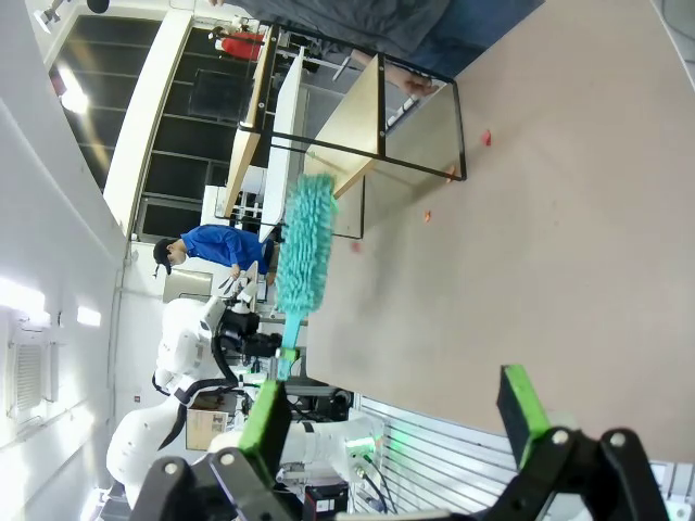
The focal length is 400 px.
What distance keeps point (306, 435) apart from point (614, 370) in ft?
2.853

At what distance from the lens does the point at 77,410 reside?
331.1 cm

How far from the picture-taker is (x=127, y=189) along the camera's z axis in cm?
502.6

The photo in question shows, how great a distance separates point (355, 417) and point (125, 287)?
16.258ft

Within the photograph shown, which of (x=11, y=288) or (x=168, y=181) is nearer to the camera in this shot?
(x=11, y=288)

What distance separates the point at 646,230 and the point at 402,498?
82.3 centimetres

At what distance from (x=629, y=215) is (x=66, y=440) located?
4.267 metres

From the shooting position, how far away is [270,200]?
6.818ft

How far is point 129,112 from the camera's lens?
4900mm

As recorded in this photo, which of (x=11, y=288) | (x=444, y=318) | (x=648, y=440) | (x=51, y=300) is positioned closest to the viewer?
(x=648, y=440)

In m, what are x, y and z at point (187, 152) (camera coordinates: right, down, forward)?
(-2.262, -1.771, 5.365)

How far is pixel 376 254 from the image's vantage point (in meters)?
0.843

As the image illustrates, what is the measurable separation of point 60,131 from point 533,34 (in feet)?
10.584

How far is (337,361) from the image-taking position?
99.0cm

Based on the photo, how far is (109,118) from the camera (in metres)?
4.784

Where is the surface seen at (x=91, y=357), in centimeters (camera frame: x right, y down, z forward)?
(-284.8, 97.3, 384.0)

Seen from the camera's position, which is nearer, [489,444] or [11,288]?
[489,444]

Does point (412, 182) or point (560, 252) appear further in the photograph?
point (412, 182)

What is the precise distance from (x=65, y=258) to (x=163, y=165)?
2.753m

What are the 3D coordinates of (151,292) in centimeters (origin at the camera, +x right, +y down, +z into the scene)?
(-266.9, 28.1, 515.2)

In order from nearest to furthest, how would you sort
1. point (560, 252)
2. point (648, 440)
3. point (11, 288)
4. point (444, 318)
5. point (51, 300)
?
point (648, 440), point (560, 252), point (444, 318), point (11, 288), point (51, 300)

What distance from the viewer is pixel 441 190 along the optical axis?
2.093ft

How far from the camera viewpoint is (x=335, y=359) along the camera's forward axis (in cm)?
100.2
